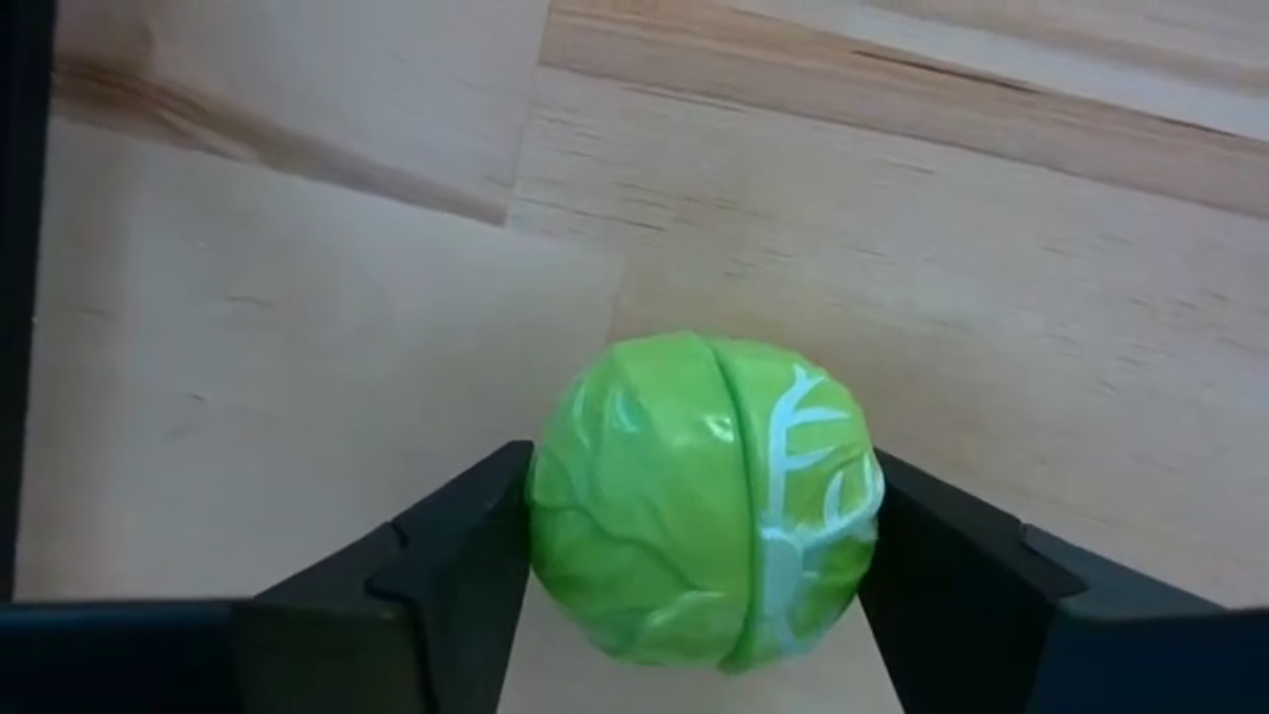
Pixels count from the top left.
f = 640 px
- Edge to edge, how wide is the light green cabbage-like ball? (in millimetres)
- 49mm
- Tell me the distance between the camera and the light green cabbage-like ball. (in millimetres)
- 84mm
